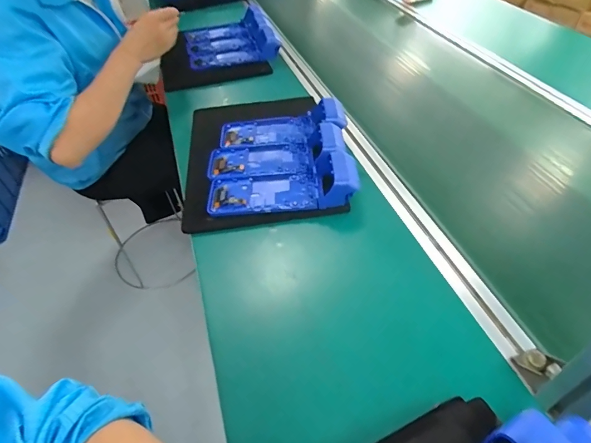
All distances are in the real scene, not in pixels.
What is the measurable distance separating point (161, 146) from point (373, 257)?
0.781m

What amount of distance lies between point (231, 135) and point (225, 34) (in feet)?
1.751

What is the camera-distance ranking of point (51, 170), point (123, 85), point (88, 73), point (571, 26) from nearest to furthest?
1. point (123, 85)
2. point (88, 73)
3. point (51, 170)
4. point (571, 26)

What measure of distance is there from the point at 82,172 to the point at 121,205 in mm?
610

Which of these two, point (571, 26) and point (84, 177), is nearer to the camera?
point (84, 177)

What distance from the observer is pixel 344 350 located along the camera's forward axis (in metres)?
0.546

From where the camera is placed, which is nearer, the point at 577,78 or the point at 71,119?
the point at 71,119

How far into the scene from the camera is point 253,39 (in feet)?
3.307

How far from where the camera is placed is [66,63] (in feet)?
2.585

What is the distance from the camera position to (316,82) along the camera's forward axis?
0.967 meters

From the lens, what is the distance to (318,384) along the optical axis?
52.9 cm

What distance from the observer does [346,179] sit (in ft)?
1.755

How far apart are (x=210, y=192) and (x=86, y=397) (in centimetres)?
35.9

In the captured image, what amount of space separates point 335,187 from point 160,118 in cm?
76.0

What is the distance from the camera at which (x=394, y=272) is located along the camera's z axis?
1.802 feet

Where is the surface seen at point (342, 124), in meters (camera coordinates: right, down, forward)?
(0.082, -0.167, 0.653)

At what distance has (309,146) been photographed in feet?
2.175

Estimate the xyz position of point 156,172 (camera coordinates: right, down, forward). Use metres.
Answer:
(-0.410, -0.145, 1.149)

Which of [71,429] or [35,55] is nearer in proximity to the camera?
[71,429]

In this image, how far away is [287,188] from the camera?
1.984 ft

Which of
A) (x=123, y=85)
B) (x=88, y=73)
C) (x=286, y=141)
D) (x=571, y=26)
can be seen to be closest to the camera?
(x=286, y=141)

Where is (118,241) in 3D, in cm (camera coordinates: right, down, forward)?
(-80.9, 9.1, 178.6)

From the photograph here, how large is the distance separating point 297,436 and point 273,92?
0.757 m
